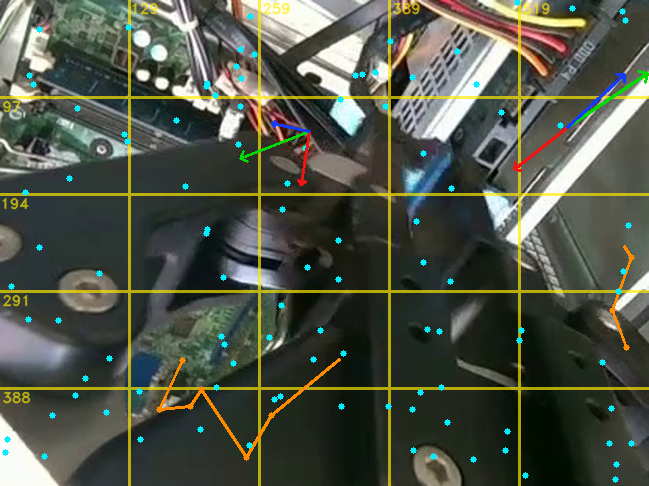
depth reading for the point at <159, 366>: 43.8cm
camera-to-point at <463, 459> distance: 6.6cm
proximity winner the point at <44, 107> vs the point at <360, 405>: the point at <360, 405>
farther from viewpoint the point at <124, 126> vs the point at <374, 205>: the point at <124, 126>
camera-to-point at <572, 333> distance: 9.6cm
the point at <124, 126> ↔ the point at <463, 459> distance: 27.4cm
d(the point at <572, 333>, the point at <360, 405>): 4.3cm
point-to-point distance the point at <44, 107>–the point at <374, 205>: 24.6cm
